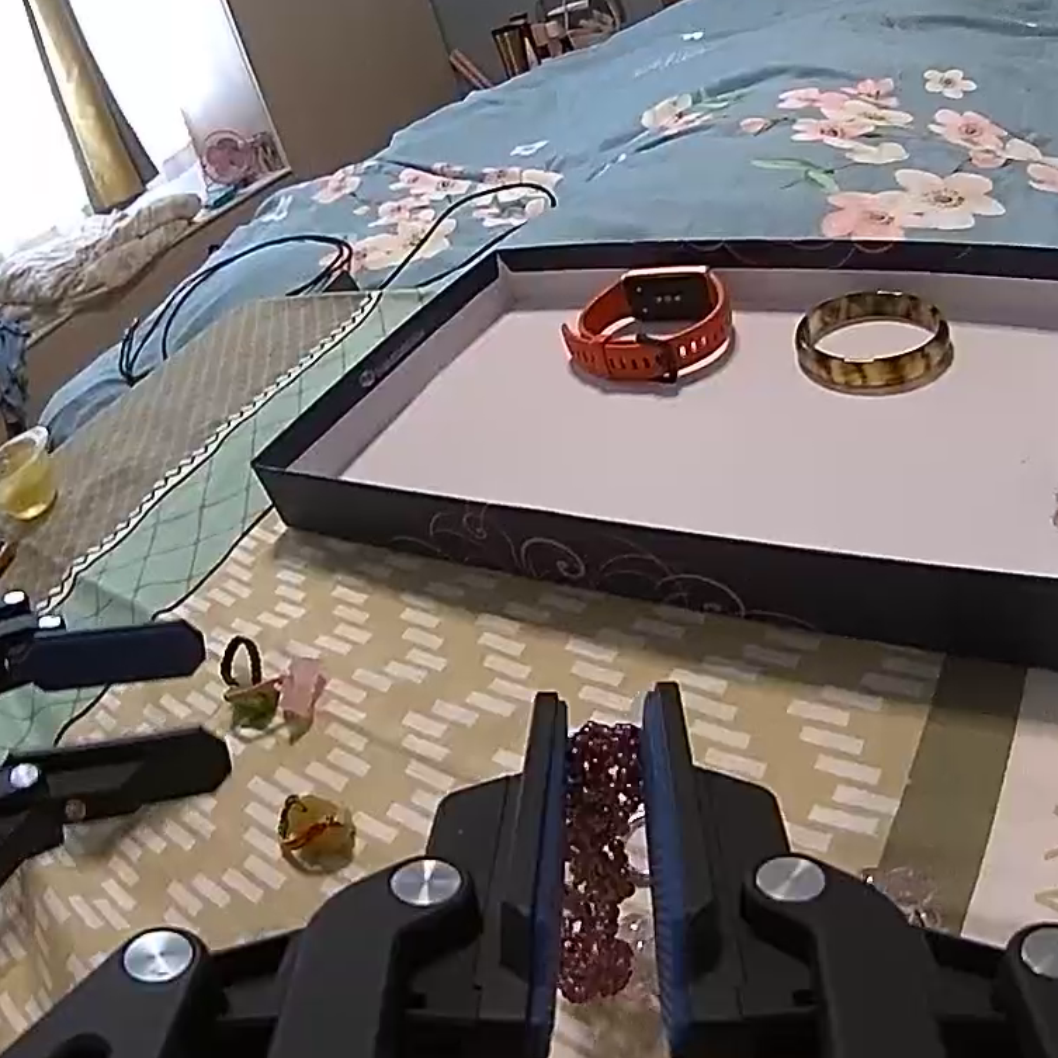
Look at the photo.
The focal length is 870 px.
Test: the watch seen at (611, 342) width greater than 2 inches? Reply YES or NO.
=> YES
Which object lies further away from the lens, the watch seen at (611, 342) or the box seen at (947, 513)?
=> the watch
